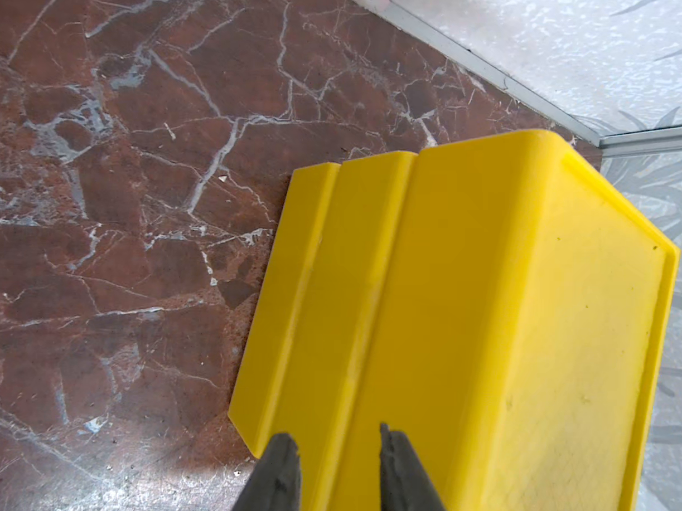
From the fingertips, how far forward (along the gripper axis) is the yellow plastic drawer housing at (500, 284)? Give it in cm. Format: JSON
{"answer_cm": 6.0}

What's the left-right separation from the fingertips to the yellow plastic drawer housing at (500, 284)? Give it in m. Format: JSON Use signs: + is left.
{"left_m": -0.063}

